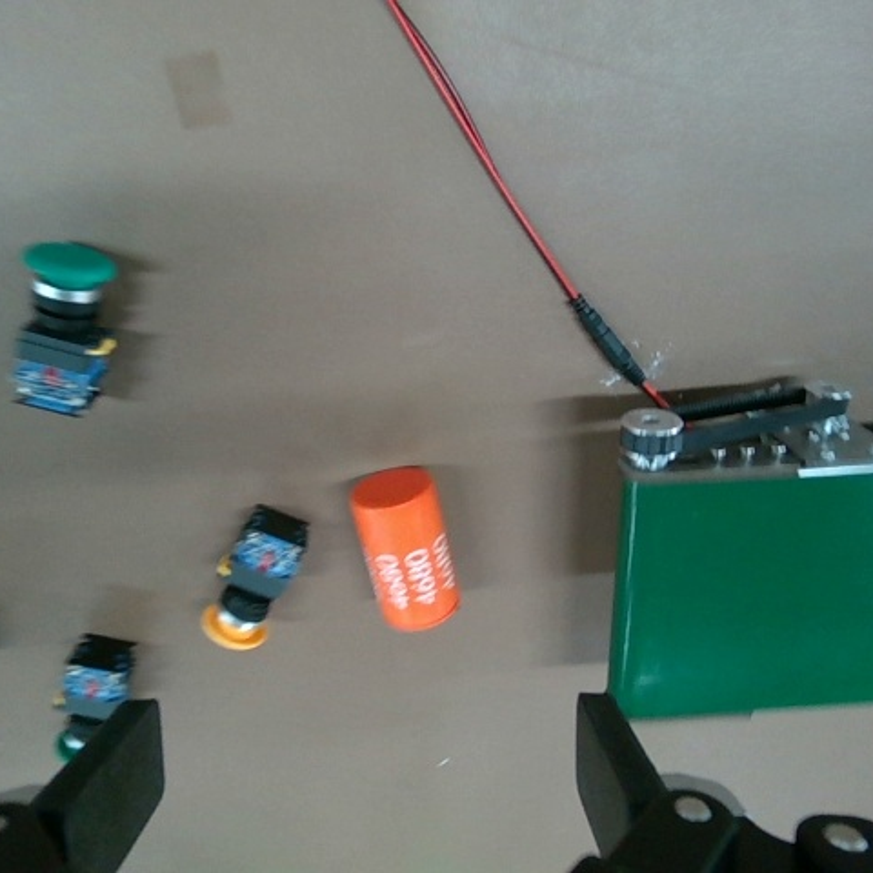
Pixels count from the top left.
If a person described the blue-bodied green-capped button at (62, 264) as being to the left of the plain orange plastic cylinder at (395, 501) here, did they make an error?
Answer:
no
Seen from the camera, does reaching the blue-bodied green-capped button at (62, 264) from its right put the hand between the plain orange plastic cylinder at (395, 501) and the blue-bodied green-capped button at (62, 264)?
Answer:
yes
Which of the plain orange plastic cylinder at (395, 501) or the blue-bodied green-capped button at (62, 264) has the larger y coordinate if y increases upward in the image?
Answer:
the blue-bodied green-capped button
